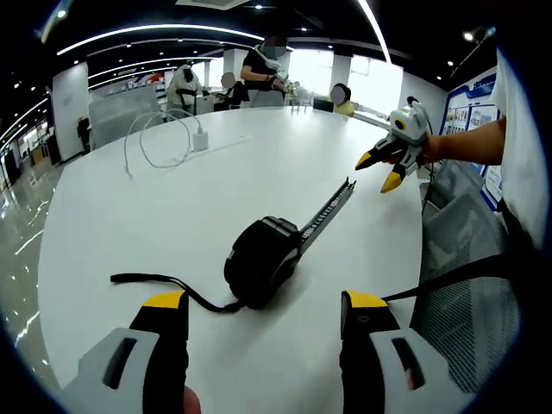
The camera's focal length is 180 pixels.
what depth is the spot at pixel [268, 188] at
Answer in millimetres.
375 millimetres

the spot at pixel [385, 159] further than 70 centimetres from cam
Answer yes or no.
No

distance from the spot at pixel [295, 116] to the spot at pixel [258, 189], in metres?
1.007 metres

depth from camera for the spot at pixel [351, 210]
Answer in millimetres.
343 millimetres

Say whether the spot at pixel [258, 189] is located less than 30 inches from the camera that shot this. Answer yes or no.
Yes

